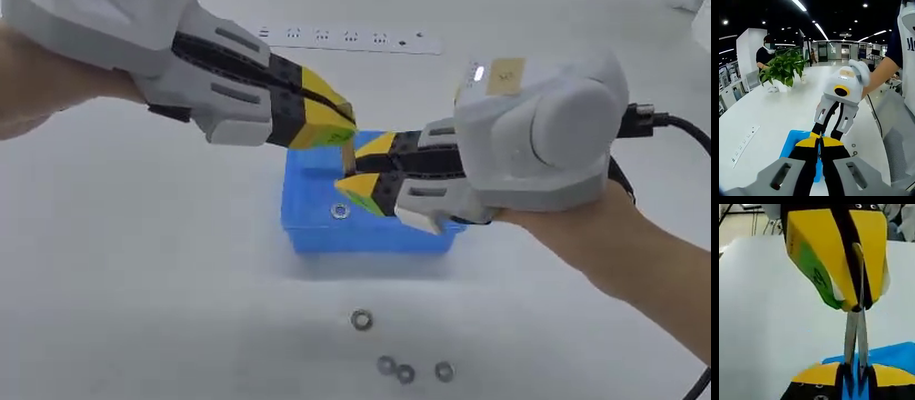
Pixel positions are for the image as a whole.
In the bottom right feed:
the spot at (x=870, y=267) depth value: 3.2 in
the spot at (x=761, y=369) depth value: 9.6 in
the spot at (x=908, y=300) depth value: 15.3 in
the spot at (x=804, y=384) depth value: 3.4 in
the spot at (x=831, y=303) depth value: 3.4 in
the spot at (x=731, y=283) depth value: 15.7 in
